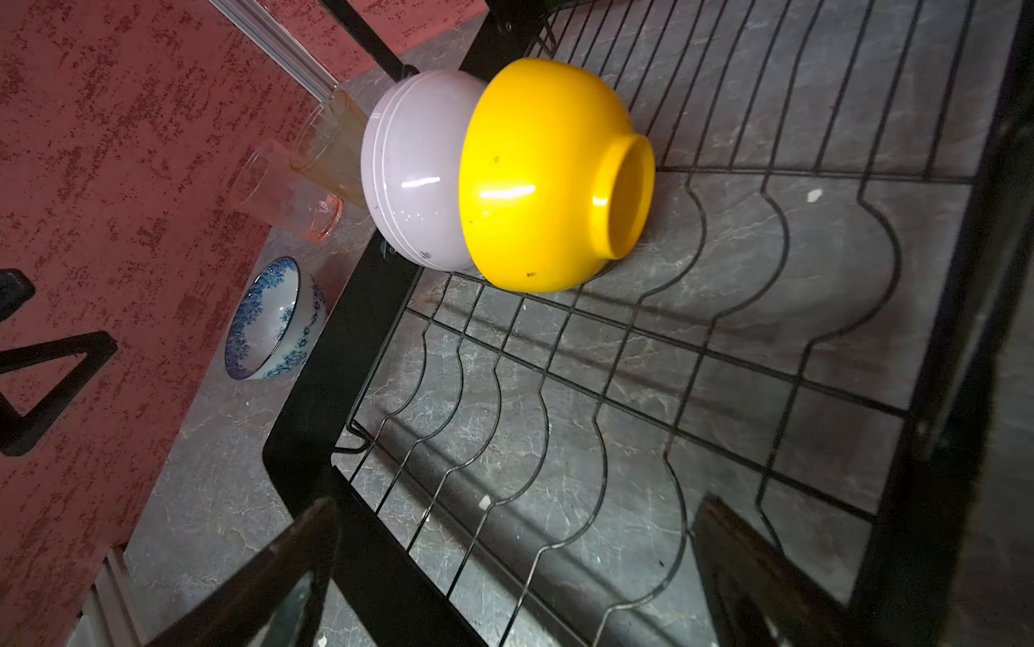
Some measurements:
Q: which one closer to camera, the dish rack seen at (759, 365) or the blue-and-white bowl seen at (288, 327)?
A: The dish rack is nearer the lens.
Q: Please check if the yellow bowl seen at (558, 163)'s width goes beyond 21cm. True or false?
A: false
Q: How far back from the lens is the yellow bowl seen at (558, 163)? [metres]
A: 0.147m.
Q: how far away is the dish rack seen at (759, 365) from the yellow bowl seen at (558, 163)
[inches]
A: Roughly 5.0in.
